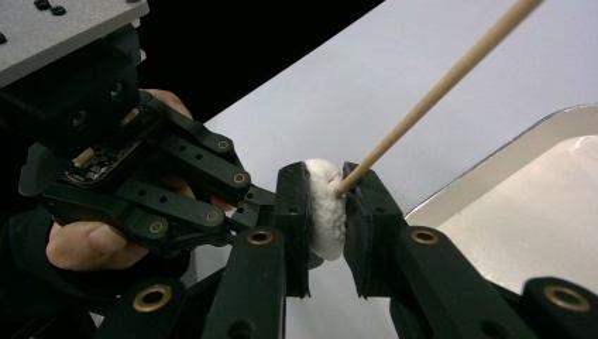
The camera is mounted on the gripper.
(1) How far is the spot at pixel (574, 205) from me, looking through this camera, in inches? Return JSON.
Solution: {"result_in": 6.1}
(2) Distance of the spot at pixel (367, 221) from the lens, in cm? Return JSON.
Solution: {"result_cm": 7.4}
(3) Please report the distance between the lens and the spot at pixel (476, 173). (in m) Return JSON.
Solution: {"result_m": 0.177}
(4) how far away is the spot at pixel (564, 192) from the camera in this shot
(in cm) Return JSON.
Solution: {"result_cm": 16.1}
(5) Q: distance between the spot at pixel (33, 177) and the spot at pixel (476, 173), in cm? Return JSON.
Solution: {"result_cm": 22.1}
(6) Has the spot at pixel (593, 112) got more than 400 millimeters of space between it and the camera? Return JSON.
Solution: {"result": false}
